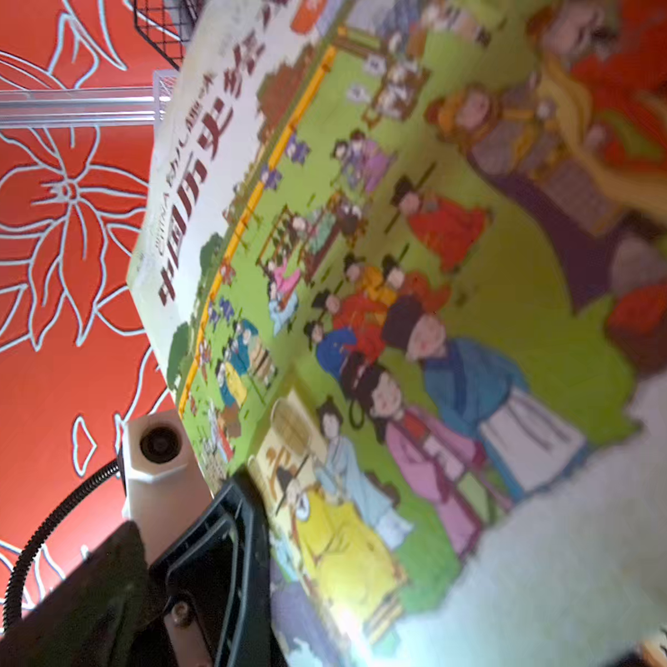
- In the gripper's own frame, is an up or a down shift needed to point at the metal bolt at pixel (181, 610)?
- Down.
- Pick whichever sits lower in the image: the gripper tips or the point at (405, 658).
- The point at (405, 658).
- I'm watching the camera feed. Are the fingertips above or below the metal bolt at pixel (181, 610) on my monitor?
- Above.
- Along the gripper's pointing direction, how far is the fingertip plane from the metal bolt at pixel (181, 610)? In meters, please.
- 0.02 m.
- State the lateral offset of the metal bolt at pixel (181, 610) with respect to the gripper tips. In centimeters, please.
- Left by 5 cm.
